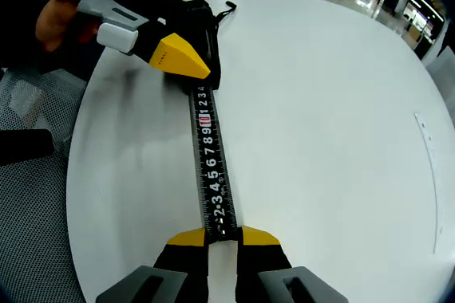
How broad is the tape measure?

2.1 cm

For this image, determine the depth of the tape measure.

10.6 cm

